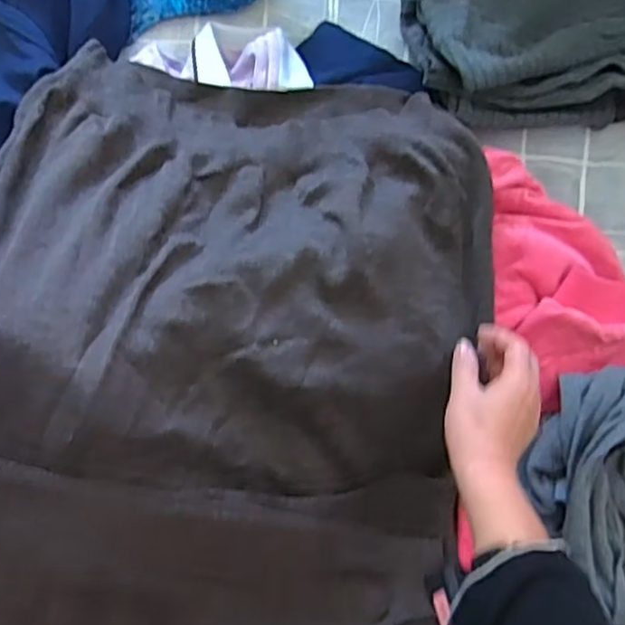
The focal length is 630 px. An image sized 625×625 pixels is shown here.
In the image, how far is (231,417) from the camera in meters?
0.497

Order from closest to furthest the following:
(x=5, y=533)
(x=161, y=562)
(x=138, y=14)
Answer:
(x=5, y=533), (x=161, y=562), (x=138, y=14)

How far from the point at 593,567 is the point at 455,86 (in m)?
0.449

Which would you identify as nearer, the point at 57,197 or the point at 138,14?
the point at 57,197

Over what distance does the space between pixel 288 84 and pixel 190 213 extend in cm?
16.4

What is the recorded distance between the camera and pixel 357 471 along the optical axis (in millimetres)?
548

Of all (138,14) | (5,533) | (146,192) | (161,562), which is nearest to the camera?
(5,533)

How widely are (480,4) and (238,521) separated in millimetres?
509

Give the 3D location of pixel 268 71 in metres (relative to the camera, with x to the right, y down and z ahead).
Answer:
(-0.041, -0.222, 0.588)

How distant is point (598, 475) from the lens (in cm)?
54.7

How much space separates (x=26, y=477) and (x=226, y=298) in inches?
7.34

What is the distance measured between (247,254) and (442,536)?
0.314 m

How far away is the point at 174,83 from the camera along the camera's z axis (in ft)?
1.921

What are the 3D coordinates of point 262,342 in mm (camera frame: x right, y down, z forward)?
(-39, 24, 498)

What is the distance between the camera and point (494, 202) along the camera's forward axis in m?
0.594

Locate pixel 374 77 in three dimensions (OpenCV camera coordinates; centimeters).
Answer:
(5.9, -22.2, 60.4)

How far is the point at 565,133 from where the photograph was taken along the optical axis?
0.674m

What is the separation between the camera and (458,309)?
56.7 centimetres

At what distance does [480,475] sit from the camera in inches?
16.66

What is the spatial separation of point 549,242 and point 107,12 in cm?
47.5

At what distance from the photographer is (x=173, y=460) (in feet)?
1.505

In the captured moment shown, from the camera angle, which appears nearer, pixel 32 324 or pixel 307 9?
pixel 32 324

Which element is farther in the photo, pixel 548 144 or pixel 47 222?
pixel 548 144
